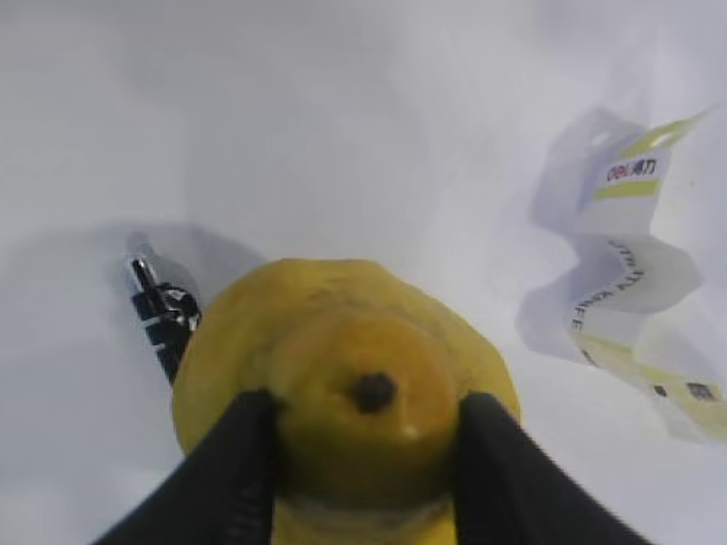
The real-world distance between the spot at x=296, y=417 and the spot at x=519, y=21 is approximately 17.0 centimetres.
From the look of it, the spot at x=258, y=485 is 10.1 centimetres from the camera.
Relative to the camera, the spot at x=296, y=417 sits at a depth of 10.8 centimetres.
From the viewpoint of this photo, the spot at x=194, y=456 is 9.5 centimetres away.
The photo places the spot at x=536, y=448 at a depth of 9.9 centimetres.
